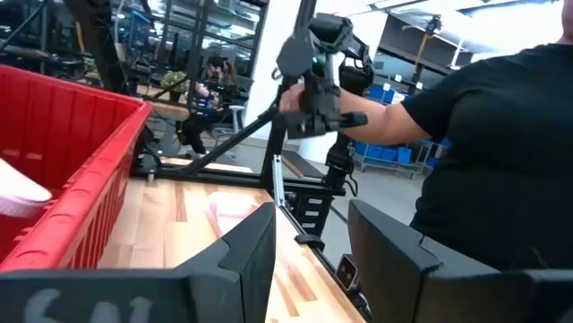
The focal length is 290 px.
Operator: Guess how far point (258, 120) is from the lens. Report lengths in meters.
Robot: 0.782 m
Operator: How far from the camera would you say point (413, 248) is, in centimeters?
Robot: 6.8 cm
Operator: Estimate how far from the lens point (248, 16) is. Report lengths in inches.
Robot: 188.1 in
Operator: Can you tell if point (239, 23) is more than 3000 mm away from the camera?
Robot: Yes
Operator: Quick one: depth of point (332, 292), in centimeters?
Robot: 47.5 cm
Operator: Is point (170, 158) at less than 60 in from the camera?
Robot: Yes
